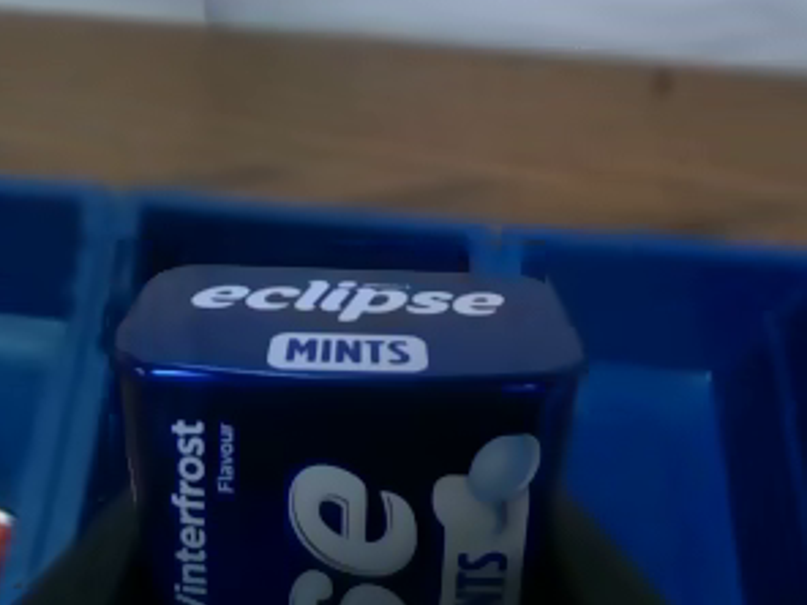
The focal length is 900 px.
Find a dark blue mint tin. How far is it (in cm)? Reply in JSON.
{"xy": [350, 396], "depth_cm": 6.4}
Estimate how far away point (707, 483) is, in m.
0.280
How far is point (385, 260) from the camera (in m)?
0.236
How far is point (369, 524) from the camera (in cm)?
6.7
